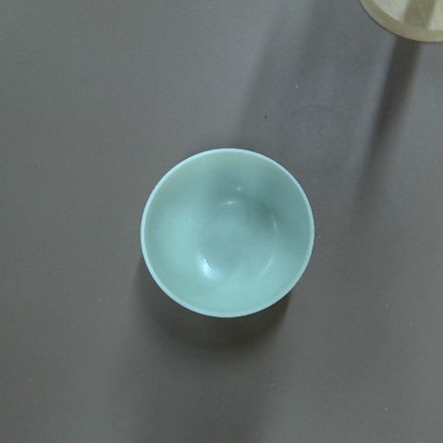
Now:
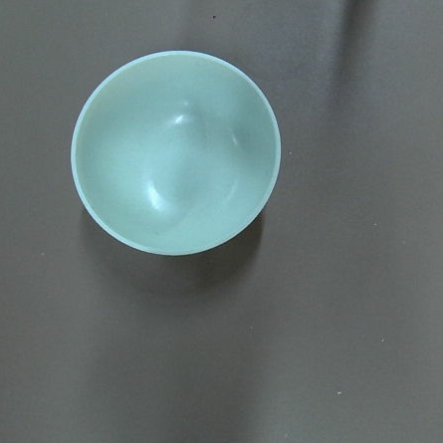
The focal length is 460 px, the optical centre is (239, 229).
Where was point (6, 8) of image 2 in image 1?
[95, 93]
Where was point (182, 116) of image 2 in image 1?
[232, 199]
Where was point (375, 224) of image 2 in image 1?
[387, 305]
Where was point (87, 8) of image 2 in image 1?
[161, 100]
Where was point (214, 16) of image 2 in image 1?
[265, 117]
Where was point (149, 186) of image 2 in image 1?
[198, 253]
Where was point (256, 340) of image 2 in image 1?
[275, 397]
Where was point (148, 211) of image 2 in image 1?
[195, 274]
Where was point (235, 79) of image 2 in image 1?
[280, 176]
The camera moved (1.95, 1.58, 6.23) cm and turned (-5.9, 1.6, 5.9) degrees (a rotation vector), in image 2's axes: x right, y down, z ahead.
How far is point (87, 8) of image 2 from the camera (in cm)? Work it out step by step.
Match in image 1: (161, 100)
Lens distortion: small
Without the rotation = (161, 100) rotated by (5.9, -1.6, -5.9) degrees = (129, 56)
Shift in y = 56 - 8 = 48 px
Pixels from centre = 56 - 229 = -173 px
Depth = (focal length * move down - pixels from centre * move ahead) / shift = (460 * 1.58 - (-173) * 6.23) / 48 = (726.8 - (-1077.79)) / 48 = 1804.59 / 48 = 37.6 cm
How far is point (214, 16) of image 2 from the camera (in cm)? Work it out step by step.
Match in image 1: (265, 117)
Lens distortion: small
Without the rotation = (265, 117) rotated by (5.9, -1.6, -5.9) degrees = (238, 64)
Shift in y = 64 - 16 = 48 px
Pixels from centre = 64 - 229 = -165 px
Depth = (focal length * move down - pixels from centre * move ahead) / shift = (460 * 1.58 - (-165) * 6.23) / 48 = (726.8 - (-1027.95)) / 48 = 1754.75 / 48 = 36.6 cm
